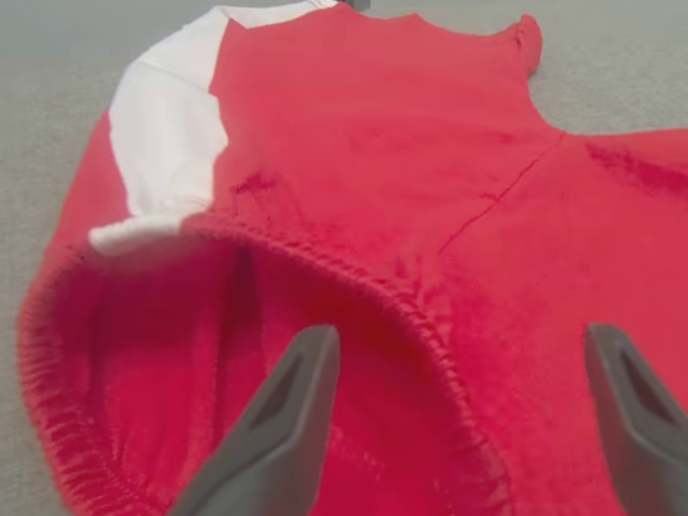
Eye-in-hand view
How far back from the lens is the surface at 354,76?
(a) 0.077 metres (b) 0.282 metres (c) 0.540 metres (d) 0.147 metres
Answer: b
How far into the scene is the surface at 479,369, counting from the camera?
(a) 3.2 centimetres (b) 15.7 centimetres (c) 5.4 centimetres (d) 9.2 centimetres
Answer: b
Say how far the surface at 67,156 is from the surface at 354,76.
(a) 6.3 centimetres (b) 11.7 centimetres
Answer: b
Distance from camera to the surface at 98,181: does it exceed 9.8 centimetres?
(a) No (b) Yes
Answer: b
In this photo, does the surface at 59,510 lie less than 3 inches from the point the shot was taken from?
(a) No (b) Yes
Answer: a
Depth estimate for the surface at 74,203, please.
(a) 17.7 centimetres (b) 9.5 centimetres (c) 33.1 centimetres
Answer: a
